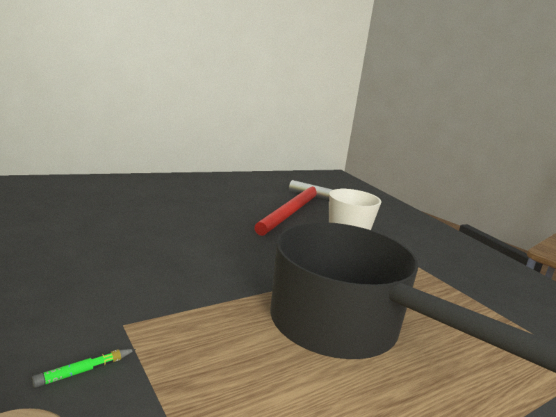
3D distance between the hammer located at (292, 205) and pixel (293, 59) (inches):
16.7
depth reading for the hammer located at (292, 205) (inches):
34.8
estimated depth of pixel (369, 8) (inches):
45.1
